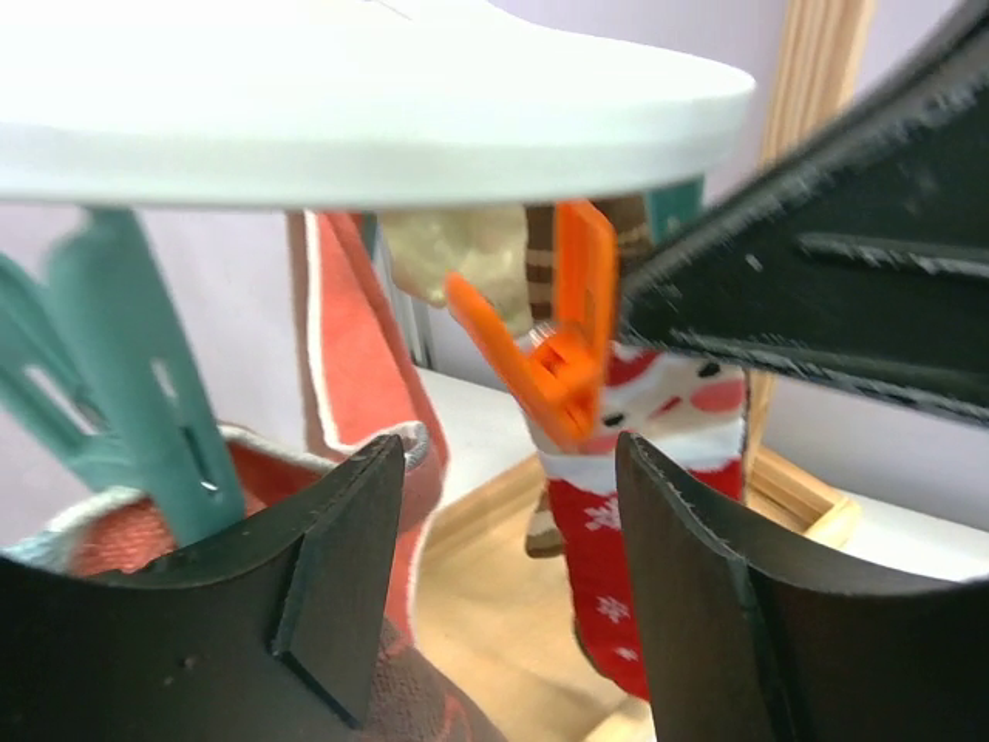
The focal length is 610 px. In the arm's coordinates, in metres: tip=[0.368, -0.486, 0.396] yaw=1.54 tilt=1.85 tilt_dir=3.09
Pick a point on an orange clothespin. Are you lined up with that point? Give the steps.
Orange clothespin: at (553, 379)
Spot straight below the gripper: below the image
Offset right in the image ≈ 0.013 m
Offset up in the image ≈ -0.005 m (measured parallel to the ground, though from here the point appears above the landing spot)
Image right, in the arm's axes = (cos(yaw), sin(yaw)) = (cos(1.54), sin(1.54)) = (0.031, 1.000)
Image up, in the arm's axes = (-sin(yaw), cos(yaw)) = (-1.000, 0.031)
Move = offset right * image right + offset up * image up = 0.013 * (0.031, 1.000) + (-0.005) * (-1.000, 0.031) = (0.005, 0.013) m
Target = tip + move = (0.368, -0.486) + (0.005, 0.013) = (0.373, -0.473) m
Length of the move = sqrt(0.005^2 + 0.013^2) = 0.014 m
Lined up (within 0.02 m)? 0.014 < 0.02, so yes
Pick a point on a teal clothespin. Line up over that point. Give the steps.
Teal clothespin: at (115, 317)
Spot straight below the gripper: below the image
Offset right in the image ≈ -0.050 m
Offset up in the image ≈ -0.038 m (measured parallel to the ground, though from here the point appears above the landing spot)
Image right, in the arm's axes = (cos(yaw), sin(yaw)) = (cos(1.54), sin(1.54)) = (0.031, 1.000)
Image up, in the arm's axes = (-sin(yaw), cos(yaw)) = (-1.000, 0.031)
Move = offset right * image right + offset up * image up = -0.050 * (0.031, 1.000) + (-0.038) * (-1.000, 0.031) = (0.036, -0.051) m
Target = tip + move = (0.368, -0.486) + (0.036, -0.051) = (0.404, -0.537) m
Length of the move = sqrt(0.036^2 + (-0.051)^2) = 0.062 m
Lined up before moving (within 0.02 m)? 0.062 >= 0.02, so no
